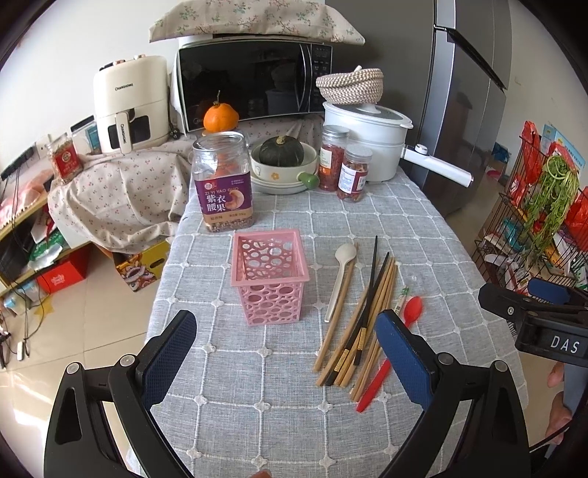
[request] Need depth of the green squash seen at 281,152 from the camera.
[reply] 44.6 centimeters.
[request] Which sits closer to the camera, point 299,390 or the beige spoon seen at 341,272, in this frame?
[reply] Point 299,390.
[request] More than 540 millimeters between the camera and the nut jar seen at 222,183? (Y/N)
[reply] N.
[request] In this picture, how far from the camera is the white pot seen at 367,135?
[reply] 44.6 centimeters.
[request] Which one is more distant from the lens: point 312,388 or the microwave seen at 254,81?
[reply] The microwave seen at 254,81.
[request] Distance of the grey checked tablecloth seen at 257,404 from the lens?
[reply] 21.0 centimeters.
